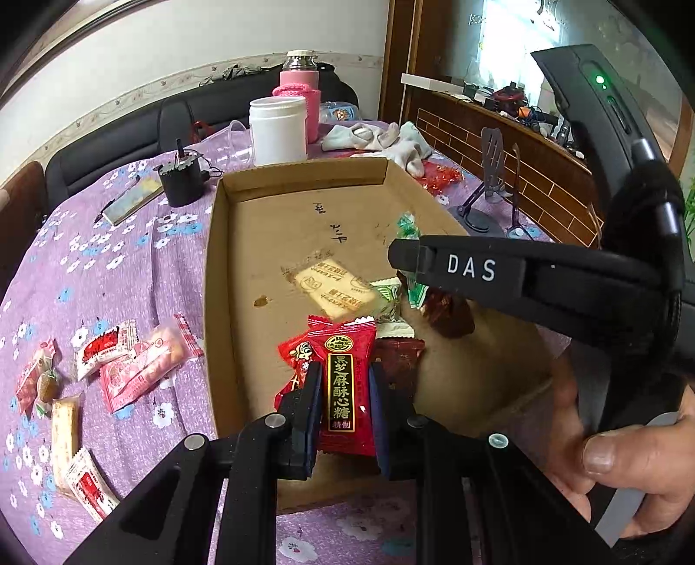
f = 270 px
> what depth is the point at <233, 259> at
22.4 centimeters
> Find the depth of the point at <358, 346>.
12.3 centimeters
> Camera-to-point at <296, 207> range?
27.7 centimeters
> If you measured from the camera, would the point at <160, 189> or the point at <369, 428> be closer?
the point at <369, 428>
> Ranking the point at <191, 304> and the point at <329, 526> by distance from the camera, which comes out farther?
the point at <191, 304>
